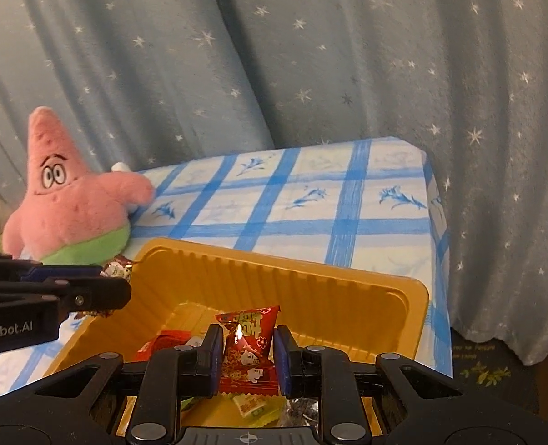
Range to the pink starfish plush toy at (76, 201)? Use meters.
about 0.393 m
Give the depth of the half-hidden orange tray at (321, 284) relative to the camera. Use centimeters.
about 24.3 cm
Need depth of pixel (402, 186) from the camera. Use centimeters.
about 41.3 cm
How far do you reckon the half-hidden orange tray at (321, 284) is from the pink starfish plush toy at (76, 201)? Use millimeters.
about 337 mm
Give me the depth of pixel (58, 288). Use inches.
about 5.3 in
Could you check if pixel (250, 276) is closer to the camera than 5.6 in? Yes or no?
no
